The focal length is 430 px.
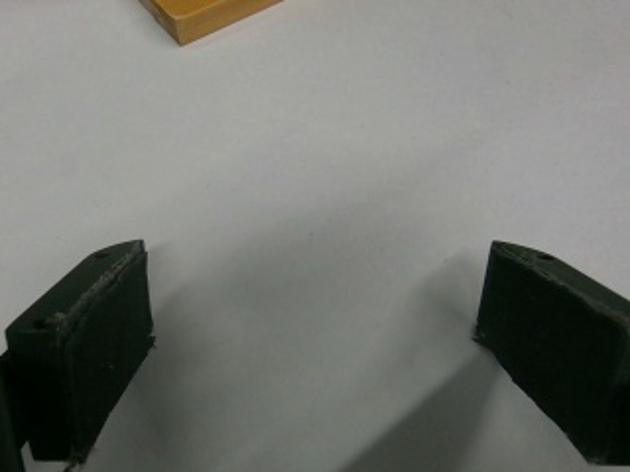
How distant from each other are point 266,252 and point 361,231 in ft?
0.088

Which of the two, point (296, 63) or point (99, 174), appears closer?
point (99, 174)

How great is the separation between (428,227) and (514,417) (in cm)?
5.0

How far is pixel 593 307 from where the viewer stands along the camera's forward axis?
0.066 meters

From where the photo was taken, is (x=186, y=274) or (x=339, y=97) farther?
(x=339, y=97)

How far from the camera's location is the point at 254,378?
3.88 inches

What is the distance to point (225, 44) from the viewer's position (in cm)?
15.0

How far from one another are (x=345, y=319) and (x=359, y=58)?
0.095 m

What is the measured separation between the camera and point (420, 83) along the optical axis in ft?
0.484

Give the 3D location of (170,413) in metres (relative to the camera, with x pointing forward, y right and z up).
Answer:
(0.093, -0.033, -0.040)

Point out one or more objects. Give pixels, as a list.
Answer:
- wooden rack (199, 16)

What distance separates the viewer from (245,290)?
0.355ft

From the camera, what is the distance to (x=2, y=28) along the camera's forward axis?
146mm

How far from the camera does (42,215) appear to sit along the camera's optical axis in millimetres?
113

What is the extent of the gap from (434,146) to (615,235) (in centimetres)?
5.4

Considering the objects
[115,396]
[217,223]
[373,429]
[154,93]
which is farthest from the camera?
[154,93]

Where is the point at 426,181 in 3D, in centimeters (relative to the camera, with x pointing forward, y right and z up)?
(12.8, 3.2, 1.6)

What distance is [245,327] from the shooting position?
104 mm
